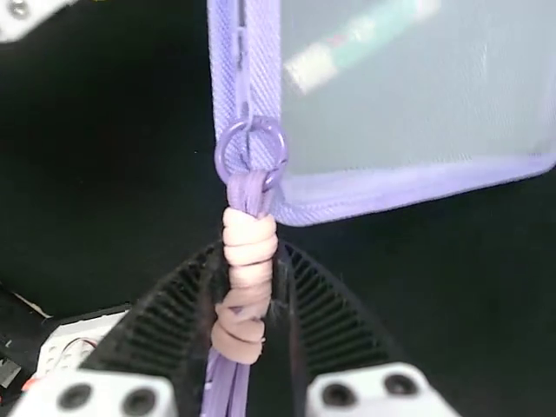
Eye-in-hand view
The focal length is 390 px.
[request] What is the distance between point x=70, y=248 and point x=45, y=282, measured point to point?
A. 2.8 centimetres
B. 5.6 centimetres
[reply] A
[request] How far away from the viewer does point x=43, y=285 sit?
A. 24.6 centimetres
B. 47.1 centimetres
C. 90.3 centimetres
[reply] A
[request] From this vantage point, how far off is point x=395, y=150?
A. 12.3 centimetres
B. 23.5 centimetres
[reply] B
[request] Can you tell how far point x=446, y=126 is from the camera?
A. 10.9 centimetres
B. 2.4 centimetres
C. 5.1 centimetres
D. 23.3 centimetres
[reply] D
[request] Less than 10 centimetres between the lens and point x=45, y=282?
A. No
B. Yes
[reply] A
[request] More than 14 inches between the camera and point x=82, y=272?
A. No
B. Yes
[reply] A
